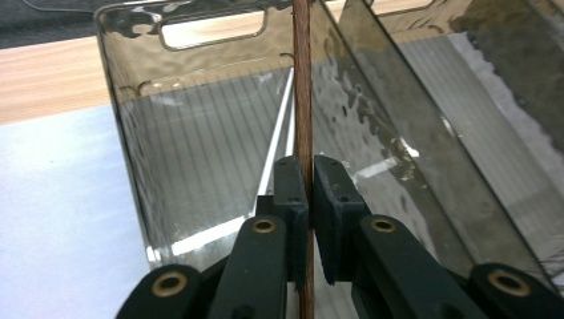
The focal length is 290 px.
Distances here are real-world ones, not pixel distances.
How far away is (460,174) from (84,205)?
257 millimetres

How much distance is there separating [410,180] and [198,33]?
0.190 m

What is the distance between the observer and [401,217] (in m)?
0.197

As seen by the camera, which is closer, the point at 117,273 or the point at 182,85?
the point at 117,273

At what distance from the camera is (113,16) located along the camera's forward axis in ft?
0.616

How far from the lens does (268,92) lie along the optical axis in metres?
0.262

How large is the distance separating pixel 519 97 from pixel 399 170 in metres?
0.198

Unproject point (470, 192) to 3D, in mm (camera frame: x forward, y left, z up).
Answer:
(181, -120, -21)

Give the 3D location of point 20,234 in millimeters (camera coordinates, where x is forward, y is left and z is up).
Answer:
(190, 173, -50)

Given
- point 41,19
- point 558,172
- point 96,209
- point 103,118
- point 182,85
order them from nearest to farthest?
point 96,209 < point 103,118 < point 182,85 < point 558,172 < point 41,19

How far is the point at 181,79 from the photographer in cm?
25.4

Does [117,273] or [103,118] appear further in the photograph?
[103,118]

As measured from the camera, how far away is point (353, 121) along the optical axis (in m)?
0.220

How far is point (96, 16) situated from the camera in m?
0.179

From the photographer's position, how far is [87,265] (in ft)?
0.619

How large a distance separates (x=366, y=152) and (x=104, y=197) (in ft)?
0.637

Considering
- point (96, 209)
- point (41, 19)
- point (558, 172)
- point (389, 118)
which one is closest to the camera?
point (389, 118)

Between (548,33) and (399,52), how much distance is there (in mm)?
172

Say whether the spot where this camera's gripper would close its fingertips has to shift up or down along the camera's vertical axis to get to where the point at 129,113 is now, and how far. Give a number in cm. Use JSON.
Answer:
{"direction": "up", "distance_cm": 3.6}

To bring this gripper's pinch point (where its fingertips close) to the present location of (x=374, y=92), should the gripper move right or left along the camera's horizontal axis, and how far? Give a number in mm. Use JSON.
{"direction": "right", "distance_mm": 51}

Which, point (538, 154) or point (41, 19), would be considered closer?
point (538, 154)

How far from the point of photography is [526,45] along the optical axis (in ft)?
0.899

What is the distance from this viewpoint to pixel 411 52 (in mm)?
313

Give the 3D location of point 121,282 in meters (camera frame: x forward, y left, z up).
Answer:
(0.188, 0.105, -0.081)

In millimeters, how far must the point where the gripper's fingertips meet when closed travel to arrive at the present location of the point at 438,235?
107

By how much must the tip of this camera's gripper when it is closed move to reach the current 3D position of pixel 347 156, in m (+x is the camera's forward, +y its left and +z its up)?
(0.128, -0.045, 0.009)
